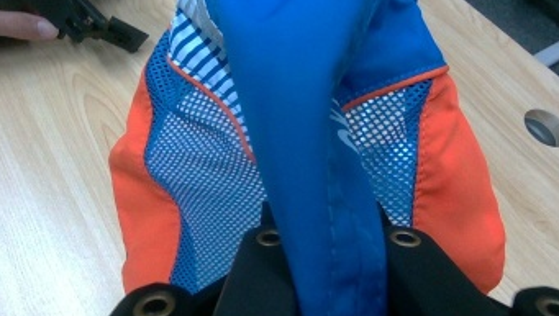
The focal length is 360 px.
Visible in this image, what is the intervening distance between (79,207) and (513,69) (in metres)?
0.494

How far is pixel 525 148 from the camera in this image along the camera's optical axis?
0.376 metres

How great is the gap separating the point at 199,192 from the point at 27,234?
0.718ft

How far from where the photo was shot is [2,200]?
0.904ft

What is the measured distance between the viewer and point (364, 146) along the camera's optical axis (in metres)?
0.118

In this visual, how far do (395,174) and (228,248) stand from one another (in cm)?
6.2

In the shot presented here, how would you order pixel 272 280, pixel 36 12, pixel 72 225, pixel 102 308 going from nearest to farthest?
1. pixel 272 280
2. pixel 102 308
3. pixel 72 225
4. pixel 36 12

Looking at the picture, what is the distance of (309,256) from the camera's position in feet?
0.215

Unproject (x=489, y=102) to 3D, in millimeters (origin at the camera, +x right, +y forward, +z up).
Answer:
(237, 401, 63)

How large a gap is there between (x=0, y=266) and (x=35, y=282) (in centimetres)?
2.8

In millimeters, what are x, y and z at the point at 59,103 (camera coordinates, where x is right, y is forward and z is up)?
(-200, 324, 49)

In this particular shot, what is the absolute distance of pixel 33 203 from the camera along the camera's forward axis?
27.7 centimetres

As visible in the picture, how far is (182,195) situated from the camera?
12.7 centimetres

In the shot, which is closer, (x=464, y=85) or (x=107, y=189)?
(x=107, y=189)

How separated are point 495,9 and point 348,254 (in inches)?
71.35

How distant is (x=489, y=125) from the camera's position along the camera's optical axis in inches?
15.14

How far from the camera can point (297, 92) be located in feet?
0.229

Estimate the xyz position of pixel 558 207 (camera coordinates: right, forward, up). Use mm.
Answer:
(274, 345, -48)

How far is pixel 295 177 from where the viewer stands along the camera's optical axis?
6.8 cm

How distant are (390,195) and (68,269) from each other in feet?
0.813

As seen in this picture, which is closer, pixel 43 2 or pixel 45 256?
pixel 45 256

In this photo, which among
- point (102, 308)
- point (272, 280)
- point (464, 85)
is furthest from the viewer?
point (464, 85)

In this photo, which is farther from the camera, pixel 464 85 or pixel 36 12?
pixel 464 85
